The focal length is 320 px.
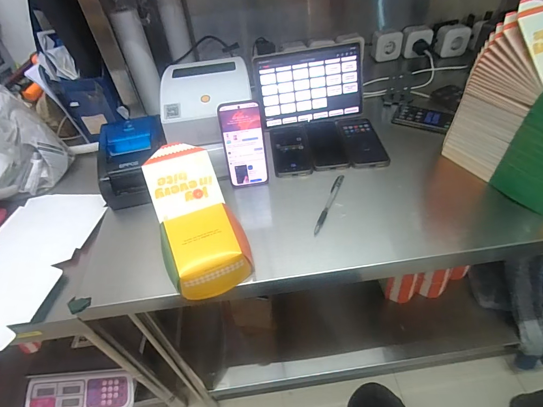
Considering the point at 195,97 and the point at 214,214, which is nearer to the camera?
the point at 214,214

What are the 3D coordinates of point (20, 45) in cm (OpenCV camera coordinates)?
(-72.7, -45.8, 91.5)

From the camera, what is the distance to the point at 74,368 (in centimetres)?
101.7

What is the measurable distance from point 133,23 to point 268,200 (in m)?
0.509

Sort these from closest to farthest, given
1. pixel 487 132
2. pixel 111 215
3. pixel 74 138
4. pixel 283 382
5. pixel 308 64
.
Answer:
pixel 487 132 < pixel 111 215 < pixel 308 64 < pixel 74 138 < pixel 283 382

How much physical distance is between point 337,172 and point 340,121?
0.175 meters

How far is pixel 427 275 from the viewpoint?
1062 millimetres

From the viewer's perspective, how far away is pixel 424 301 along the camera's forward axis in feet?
3.677

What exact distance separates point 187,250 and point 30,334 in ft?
0.959

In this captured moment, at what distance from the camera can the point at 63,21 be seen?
2.090ft

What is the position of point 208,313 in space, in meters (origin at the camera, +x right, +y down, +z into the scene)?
(-0.244, 0.426, 1.218)

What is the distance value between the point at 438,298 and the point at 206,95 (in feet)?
3.384

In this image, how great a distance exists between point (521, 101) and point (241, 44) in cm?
80.1

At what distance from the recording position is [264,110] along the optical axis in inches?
29.38

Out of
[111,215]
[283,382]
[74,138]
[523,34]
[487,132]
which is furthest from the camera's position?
[283,382]

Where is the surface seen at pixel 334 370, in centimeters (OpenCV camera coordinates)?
(20.9, 55.1, 104.3)

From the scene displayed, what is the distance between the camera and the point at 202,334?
1.184 m

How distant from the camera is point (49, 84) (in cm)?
72.6

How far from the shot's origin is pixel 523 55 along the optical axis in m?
0.455

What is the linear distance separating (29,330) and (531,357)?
1.313m

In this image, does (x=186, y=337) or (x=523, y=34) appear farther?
(x=186, y=337)

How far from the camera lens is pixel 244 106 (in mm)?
553

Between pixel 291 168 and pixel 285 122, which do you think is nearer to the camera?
pixel 291 168
